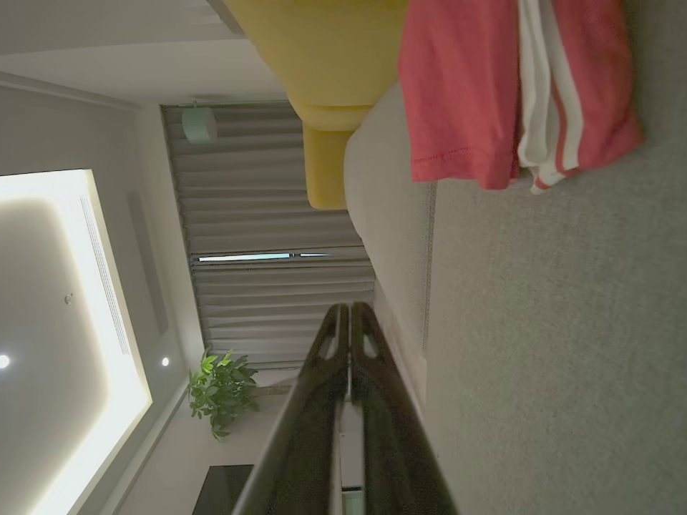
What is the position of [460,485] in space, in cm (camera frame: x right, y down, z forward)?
(10.3, 20.0, 29.1)

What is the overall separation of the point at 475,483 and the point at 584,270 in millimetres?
199

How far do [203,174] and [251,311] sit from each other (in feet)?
5.07

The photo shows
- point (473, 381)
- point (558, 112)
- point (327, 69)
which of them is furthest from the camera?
point (327, 69)

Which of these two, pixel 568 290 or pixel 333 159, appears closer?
pixel 568 290

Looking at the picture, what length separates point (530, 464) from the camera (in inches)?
7.40

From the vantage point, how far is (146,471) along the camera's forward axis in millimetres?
2874

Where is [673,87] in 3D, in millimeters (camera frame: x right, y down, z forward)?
(109, -57, 115)

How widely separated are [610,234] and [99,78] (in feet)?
9.32

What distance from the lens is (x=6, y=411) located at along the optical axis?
2023 millimetres

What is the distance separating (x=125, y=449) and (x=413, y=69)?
12.467 ft

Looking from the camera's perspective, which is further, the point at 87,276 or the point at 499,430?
the point at 87,276

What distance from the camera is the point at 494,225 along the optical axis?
0.23m

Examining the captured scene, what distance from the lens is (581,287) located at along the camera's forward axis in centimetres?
15.5

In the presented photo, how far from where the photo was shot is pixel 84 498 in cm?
222.6

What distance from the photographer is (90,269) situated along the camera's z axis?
2877 millimetres

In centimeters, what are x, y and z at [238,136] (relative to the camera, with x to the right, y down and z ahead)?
(-101.6, -116.3, 351.7)

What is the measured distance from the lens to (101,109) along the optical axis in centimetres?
293.1

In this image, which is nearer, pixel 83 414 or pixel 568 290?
pixel 568 290

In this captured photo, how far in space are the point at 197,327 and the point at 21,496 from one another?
2.12 meters

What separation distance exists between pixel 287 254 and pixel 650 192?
3791mm

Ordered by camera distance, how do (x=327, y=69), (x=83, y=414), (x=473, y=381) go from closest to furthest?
1. (x=473, y=381)
2. (x=327, y=69)
3. (x=83, y=414)

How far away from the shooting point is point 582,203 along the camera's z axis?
0.16 m
